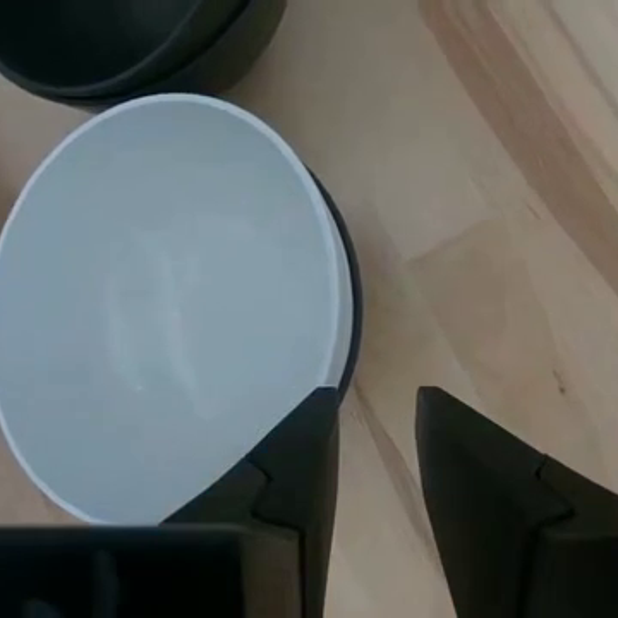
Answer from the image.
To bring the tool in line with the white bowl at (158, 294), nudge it left.
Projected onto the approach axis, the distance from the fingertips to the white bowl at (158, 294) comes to 0.149 m.
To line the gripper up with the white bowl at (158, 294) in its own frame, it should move 0.092 m to the left and 0.027 m down.
